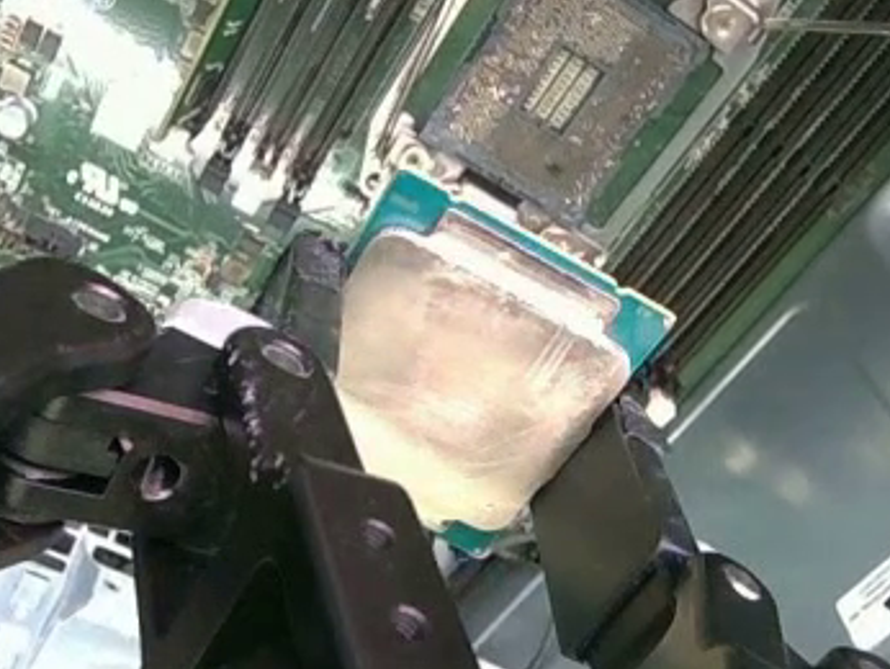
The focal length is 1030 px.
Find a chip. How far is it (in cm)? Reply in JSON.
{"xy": [582, 63], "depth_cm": 25.7}
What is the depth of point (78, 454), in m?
0.101
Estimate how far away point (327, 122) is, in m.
0.269
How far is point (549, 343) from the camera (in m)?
0.142
